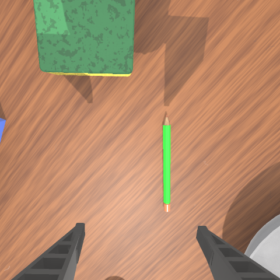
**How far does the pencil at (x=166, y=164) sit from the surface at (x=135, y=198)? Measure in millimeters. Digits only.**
54

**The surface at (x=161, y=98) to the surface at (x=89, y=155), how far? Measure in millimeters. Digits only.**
93

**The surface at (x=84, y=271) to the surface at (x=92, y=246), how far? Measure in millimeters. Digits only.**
39

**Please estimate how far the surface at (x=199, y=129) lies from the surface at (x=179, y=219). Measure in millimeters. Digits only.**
108

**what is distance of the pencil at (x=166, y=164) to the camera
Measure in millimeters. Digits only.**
193

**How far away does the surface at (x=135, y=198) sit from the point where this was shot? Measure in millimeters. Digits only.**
208

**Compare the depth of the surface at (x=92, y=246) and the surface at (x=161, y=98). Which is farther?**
surface at (x=92, y=246)

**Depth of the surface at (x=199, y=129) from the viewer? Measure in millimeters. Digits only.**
193

